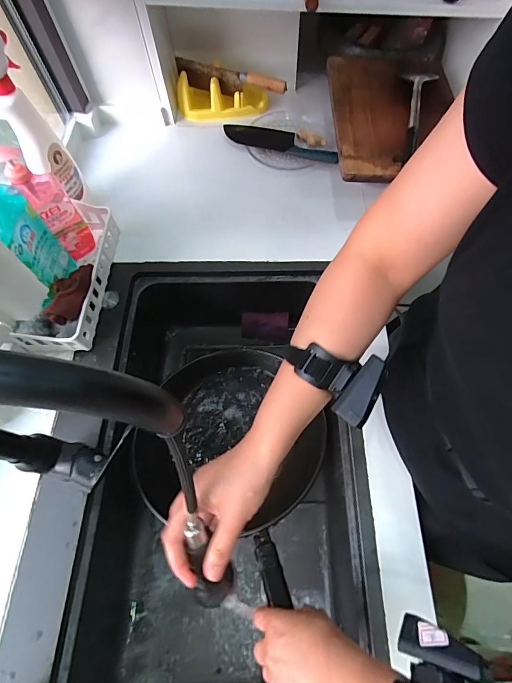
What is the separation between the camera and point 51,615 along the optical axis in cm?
53.9

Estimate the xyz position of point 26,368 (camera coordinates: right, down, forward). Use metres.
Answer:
(-0.117, 0.012, 0.212)

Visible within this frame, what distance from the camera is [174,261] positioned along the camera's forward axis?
0.72 metres

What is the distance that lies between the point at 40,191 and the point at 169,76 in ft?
1.64

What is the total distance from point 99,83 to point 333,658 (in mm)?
1084

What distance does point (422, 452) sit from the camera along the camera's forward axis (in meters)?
0.43

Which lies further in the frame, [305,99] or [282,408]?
[305,99]

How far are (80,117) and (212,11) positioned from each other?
0.38 metres

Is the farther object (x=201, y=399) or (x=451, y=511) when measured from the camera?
(x=201, y=399)

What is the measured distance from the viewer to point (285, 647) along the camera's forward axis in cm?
44.2

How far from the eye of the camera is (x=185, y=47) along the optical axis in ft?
2.64

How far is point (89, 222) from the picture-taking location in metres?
0.74

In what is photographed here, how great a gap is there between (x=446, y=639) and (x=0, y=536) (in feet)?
1.80

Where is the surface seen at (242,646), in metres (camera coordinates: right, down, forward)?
(-0.015, 0.461, 0.663)

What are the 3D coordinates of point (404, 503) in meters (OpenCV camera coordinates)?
(0.212, 0.222, 0.551)

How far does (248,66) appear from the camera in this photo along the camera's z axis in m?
0.86

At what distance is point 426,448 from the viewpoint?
427mm

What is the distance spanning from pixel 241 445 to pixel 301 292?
414 millimetres

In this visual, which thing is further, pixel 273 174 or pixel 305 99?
pixel 305 99

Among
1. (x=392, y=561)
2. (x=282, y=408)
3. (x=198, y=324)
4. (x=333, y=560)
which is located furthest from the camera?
(x=198, y=324)

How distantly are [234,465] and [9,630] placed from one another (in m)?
0.37

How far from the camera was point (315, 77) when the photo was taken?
0.94 meters

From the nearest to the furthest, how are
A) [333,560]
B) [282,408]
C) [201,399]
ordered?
[282,408] < [333,560] < [201,399]
